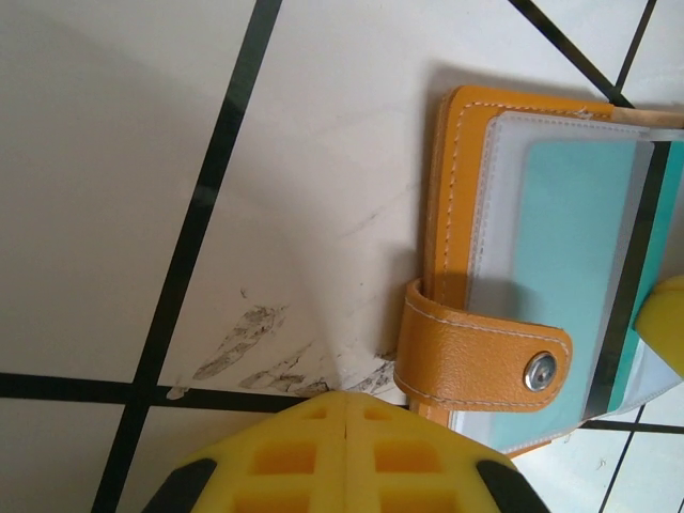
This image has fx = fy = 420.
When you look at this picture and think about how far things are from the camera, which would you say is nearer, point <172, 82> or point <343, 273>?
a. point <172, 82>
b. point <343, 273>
a
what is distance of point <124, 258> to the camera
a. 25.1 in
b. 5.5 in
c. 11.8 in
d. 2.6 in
d
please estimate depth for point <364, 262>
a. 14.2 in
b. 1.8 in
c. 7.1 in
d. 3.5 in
d
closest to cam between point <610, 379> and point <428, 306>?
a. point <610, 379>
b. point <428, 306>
b
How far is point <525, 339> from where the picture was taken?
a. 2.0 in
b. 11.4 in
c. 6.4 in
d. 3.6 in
d
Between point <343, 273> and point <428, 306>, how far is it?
0.7 in.
